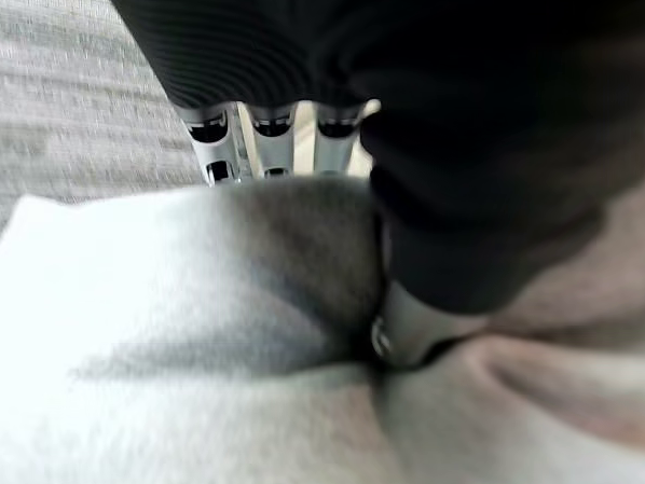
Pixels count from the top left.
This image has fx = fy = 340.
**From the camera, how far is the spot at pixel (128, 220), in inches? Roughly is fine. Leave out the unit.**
4

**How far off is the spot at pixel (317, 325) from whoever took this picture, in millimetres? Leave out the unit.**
87

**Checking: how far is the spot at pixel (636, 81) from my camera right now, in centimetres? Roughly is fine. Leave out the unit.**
4

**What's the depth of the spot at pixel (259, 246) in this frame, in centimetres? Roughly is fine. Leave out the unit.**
9

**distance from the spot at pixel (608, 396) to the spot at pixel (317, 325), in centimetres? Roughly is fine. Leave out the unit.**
6

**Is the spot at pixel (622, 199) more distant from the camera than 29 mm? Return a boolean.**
True

